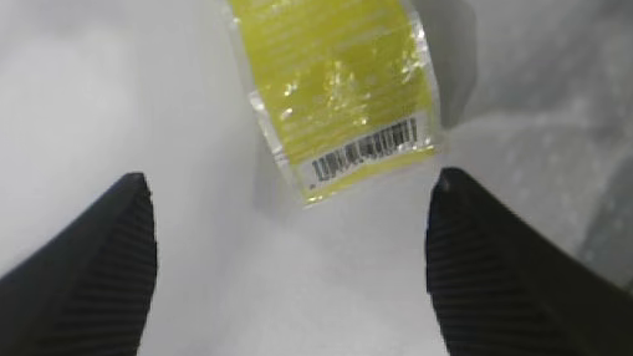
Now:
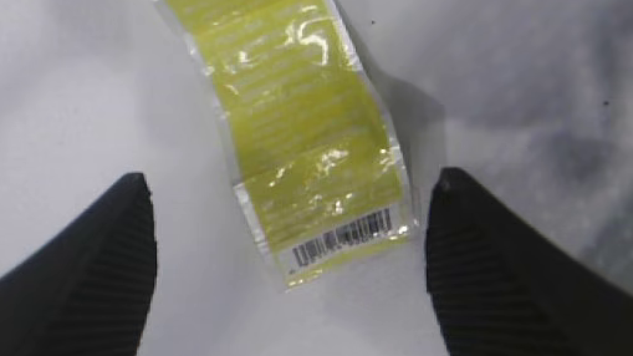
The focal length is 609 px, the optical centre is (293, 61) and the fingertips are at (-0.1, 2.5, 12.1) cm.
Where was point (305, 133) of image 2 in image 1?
[324, 36]
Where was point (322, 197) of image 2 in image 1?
[343, 105]
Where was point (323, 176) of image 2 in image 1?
[344, 82]
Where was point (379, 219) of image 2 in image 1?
[405, 130]
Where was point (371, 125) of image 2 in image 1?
[396, 25]
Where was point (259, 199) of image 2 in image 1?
[275, 108]
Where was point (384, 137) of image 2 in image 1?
[411, 38]
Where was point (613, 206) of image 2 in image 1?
out of view
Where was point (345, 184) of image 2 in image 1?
[367, 92]
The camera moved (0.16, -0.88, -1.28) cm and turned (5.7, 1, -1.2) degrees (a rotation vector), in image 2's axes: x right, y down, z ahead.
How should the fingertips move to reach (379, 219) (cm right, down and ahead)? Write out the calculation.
Match in image 1: (405, 130)
Lens distortion: small
Without the rotation = (405, 130) rotated by (-5.7, -1, 1.2) degrees = (394, 194)
Shift in y = 194 − 219 = -25 px
Pixels from centre = 194 − 61 = 133 px
Depth = (focal length × move down − pixels from centre × move ahead) ÷ shift = (609 × (-0.88) − 133 × (-1.28)) ÷ (-25) = (-535.92 − (-170.24)) ÷ (-25) = -365.68 ÷ (-25) = 14.6 cm
Right of the camera = (x − centre x) × depth ÷ focal length = (379 − 293) × 14.6 ÷ 609 = 2.1 cm
Down from the camera = (y − centre y) × depth ÷ focal length = (219 − 61) × 14.6 ÷ 609 = 3.8 cm
From the fingertips = (right, down, depth) − fingertips = (2.1, 3.8, 14.6) − (-0.1, 2.5, 12.1) = (2.2, 1.3, 2.5) cm
Between the fingers? no
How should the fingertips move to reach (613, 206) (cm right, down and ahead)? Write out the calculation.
Match in image 1: out of view, so can't triangulate
Estimated depth ≈ 16.4 cm
Right of the camera = (x − centre x) × depth ÷ focal length = (613 − 293) × 16.4 ÷ 609 = 8.6 cm
Down from the camera = (y − centre y) × depth ÷ focal length = (206 − 61) × 16.4 ÷ 609 = 3.9 cm
From the fingertips = (right, down, depth) − fingertips = (8.6, 3.9, 16.4) − (-0.1, 2.5, 12.1) = (8.7, 1.4, 4.3) cm
Between the fingers? no
